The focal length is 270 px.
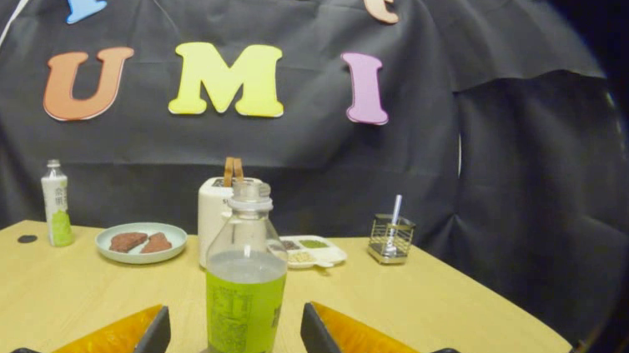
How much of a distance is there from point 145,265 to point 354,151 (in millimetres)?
675

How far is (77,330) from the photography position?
149mm

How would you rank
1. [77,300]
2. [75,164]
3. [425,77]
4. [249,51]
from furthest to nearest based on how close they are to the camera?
[425,77], [249,51], [75,164], [77,300]

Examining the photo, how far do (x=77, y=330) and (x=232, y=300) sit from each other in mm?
212

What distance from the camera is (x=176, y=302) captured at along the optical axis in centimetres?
27.7

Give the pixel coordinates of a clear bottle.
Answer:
[244, 290]

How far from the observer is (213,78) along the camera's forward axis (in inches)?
27.12

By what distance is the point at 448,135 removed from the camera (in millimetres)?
951

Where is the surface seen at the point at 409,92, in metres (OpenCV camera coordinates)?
(0.368, -0.354, 0.907)

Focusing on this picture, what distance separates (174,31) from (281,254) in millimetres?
836

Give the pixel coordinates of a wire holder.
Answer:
(392,239)

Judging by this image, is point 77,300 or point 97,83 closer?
point 77,300

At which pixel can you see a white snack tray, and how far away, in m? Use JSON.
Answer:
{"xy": [315, 250], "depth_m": 0.523}

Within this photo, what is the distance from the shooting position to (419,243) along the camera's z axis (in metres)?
0.939

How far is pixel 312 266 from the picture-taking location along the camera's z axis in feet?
1.552

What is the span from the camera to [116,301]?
235mm

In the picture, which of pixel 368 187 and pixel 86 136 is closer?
pixel 86 136

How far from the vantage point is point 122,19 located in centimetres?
54.8

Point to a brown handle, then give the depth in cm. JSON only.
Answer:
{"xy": [229, 169], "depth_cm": 47.2}

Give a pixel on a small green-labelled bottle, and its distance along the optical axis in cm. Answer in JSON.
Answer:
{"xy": [56, 203], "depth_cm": 33.1}

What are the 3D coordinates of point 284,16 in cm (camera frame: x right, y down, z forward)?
(-4.9, -62.7, 75.2)

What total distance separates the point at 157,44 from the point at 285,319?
855 mm
